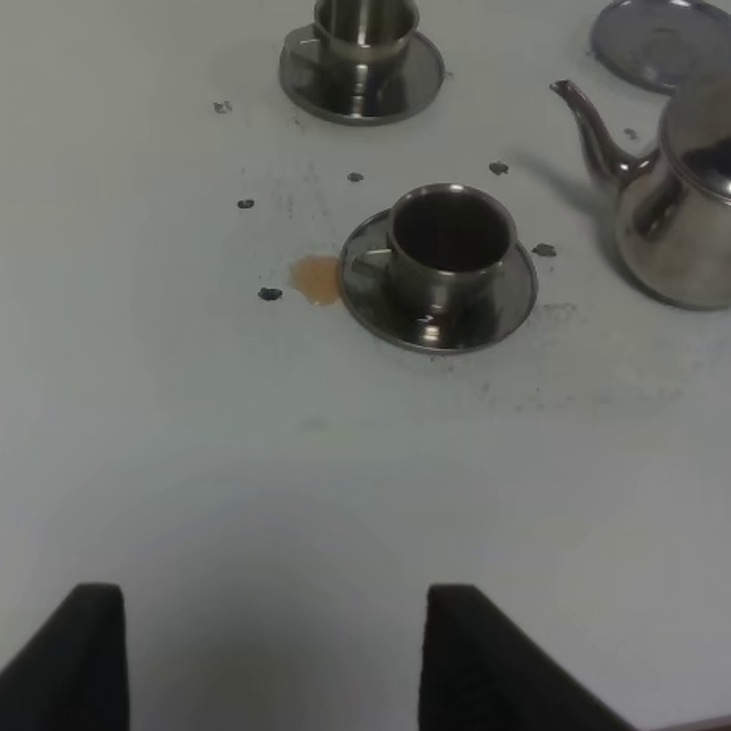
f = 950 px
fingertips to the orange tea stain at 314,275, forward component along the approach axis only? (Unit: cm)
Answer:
It's 34.4 cm.
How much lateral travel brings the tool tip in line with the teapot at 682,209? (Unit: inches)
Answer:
Something like 7.1 in right.
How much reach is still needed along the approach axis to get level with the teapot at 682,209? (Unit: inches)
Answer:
Close to 12.0 in.
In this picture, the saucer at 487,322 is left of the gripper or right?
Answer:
Right, I think.
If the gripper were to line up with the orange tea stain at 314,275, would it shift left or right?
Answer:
It's right for the orange tea stain at 314,275.
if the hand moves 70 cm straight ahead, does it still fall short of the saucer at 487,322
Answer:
No.
